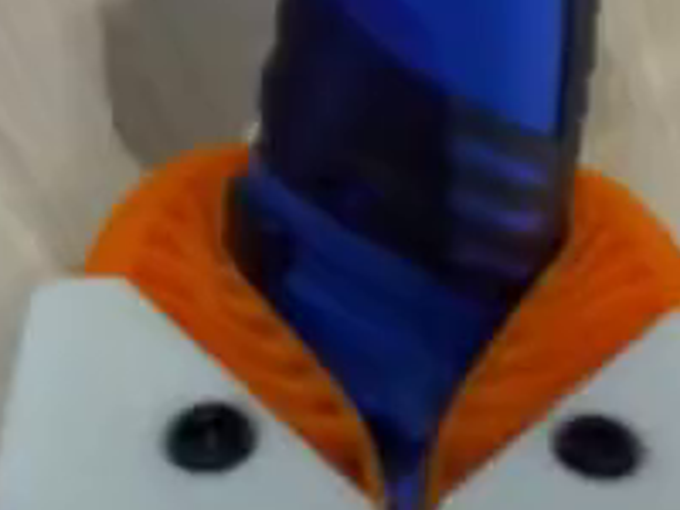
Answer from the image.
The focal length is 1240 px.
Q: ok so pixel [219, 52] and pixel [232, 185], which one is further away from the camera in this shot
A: pixel [219, 52]
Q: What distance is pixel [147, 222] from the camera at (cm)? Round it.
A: 17 centimeters
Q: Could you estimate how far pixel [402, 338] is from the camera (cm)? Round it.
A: 17 centimeters
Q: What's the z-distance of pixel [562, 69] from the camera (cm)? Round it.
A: 16 centimeters
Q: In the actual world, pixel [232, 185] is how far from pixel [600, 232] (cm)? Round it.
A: 5 centimeters
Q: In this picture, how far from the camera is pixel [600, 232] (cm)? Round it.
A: 17 centimeters
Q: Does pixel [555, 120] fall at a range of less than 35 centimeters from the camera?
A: yes
